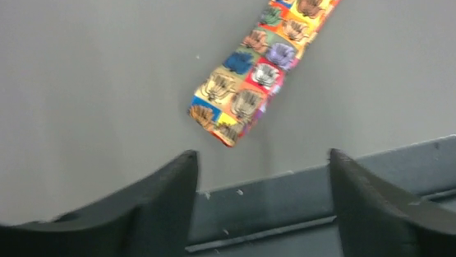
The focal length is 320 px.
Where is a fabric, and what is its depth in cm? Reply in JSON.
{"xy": [233, 97], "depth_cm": 18.1}
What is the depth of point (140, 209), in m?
0.083
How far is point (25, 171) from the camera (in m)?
0.230
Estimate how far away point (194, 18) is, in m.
0.229
